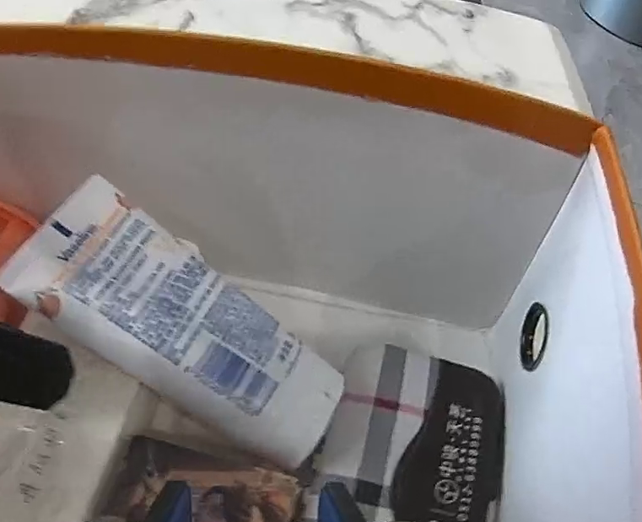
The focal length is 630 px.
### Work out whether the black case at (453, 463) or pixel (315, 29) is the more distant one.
pixel (315, 29)

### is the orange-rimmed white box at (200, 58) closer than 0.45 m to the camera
yes

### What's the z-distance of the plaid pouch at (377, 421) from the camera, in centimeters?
20.9 cm

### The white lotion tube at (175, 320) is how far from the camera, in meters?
0.193 m

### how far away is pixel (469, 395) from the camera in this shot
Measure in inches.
8.6 in

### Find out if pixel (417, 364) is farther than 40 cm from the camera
no

